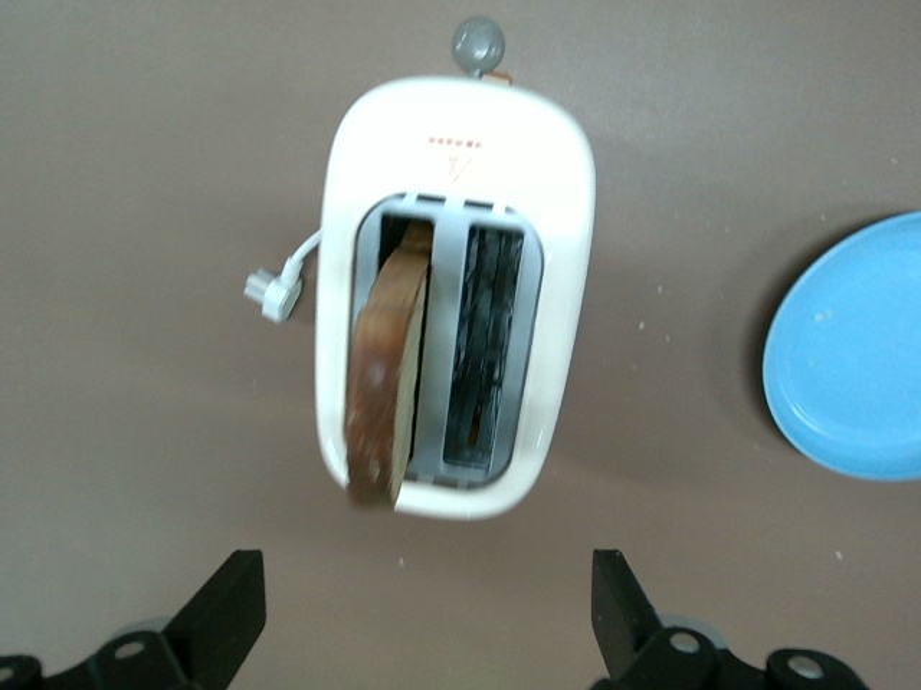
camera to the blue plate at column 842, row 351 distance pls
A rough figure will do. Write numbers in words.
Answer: four hundred six millimetres
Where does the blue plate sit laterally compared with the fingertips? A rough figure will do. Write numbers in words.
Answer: two hundred eighty-seven millimetres right
